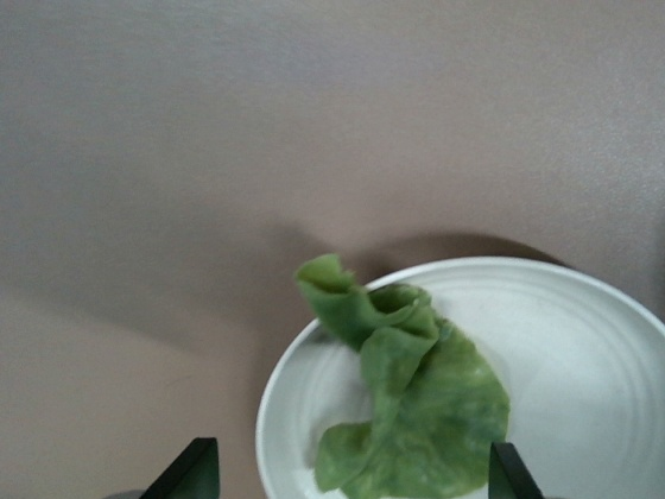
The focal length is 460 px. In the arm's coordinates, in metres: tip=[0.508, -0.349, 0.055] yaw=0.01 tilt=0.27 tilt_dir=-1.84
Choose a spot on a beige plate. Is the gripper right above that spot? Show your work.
Beige plate: pixel (616, 391)
Spot straight below the gripper: (365, 409)
Gap right in the picture ~ 0.110 m
Gap up in the picture ~ 0.000 m
Picture right, in the arm's axes = (cos(yaw), sin(yaw)) = (cos(0.01), sin(0.01)) = (1.000, 0.010)
Picture up, in the arm's axes = (-sin(yaw), cos(yaw)) = (-0.010, 1.000)
Move = gap right * picture right + gap up * picture up = 0.110 * (1.000, 0.010) + 0.000 * (-0.010, 1.000) = (0.110, 0.001) m
Goal = tip + move = (0.508, -0.349) + (0.110, 0.001) = (0.618, -0.348) m
Length of the move = sqrt(0.110**2 + 0.001**2) = 0.110 m
Lined up (within 0.02 m)? 0.110 >= 0.02, so no
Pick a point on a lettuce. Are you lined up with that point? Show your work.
Lettuce: pixel (411, 403)
Spot straight below the gripper: (365, 409)
Gap right in the picture ~ 0.019 m
Gap up in the picture ~ -0.003 m
Picture right, in the arm's axes = (cos(yaw), sin(yaw)) = (cos(0.01), sin(0.01)) = (1.000, 0.010)
Picture up, in the arm's axes = (-sin(yaw), cos(yaw)) = (-0.010, 1.000)
Move = gap right * picture right + gap up * picture up = 0.019 * (1.000, 0.010) + (-0.003) * (-0.010, 1.000) = (0.019, -0.003) m
Goal = tip + move = (0.508, -0.349) + (0.019, -0.003) = (0.527, -0.352) m
Length of the move = sqrt(0.019**2 + (-0.003)**2) = 0.019 m
Lined up (within 0.02 m)? 0.019 < 0.02, so yes
